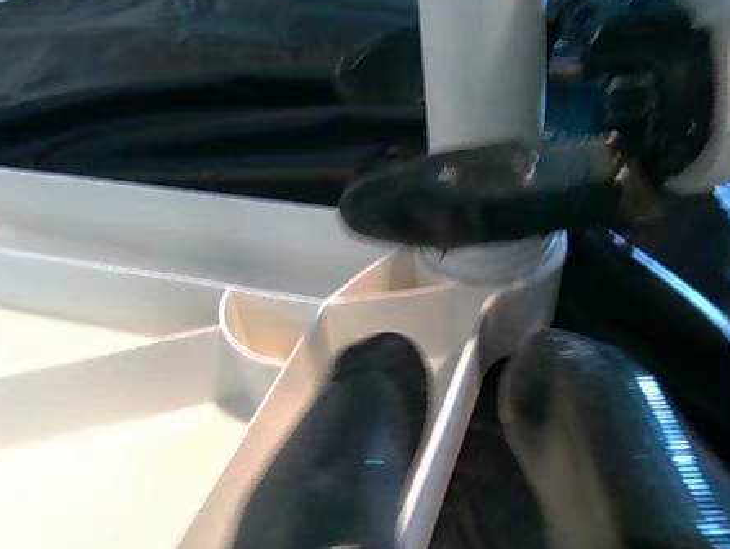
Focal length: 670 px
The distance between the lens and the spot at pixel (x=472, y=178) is 0.165 m.
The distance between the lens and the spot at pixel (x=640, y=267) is 0.218 m.
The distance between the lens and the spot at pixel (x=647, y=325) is 0.222 m.
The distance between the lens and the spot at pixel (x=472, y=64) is 0.174 m.
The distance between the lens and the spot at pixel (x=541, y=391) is 0.083 m.
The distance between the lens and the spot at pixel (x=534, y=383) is 0.087 m.
